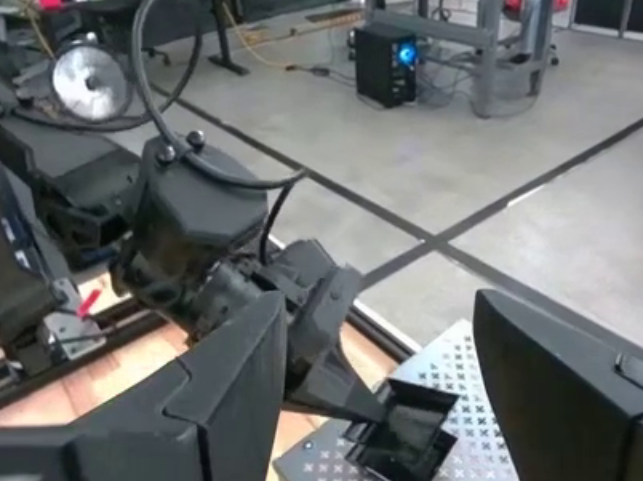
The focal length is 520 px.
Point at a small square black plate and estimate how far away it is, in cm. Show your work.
Position in the image: (403, 446)
Edge pixels: (376, 476), (430, 389)
Size in the image = √((430 - 376)² + (476 - 389)²) = 102 px
Physical size ≈ 7.6 cm
Distance = focal length · physical size / size in the image = 520 · 7.6 / 102 = 38.7 cm
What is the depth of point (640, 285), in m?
2.034
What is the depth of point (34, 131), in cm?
36.5
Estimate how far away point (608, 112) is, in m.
3.400
